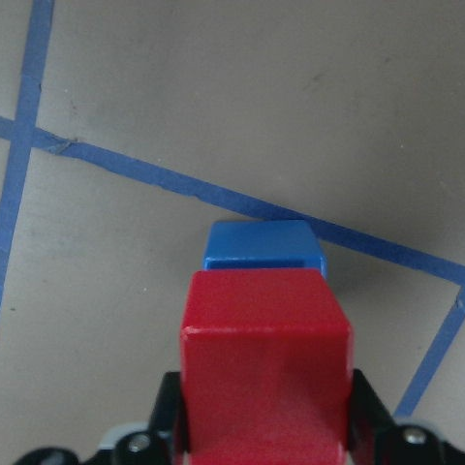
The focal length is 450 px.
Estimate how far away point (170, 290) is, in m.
0.24
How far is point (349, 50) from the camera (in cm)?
19.9
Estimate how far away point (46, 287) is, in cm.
23.8
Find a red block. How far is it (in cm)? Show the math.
Position in the image: (266, 333)
Endpoints: (182, 366), (352, 366)
Span in the image = 352 − 182 = 170 px
Actual span ≈ 5.0 cm
Depth = focal length × actual span / span in the image = 450 × 5.0 / 170 = 13.2 cm
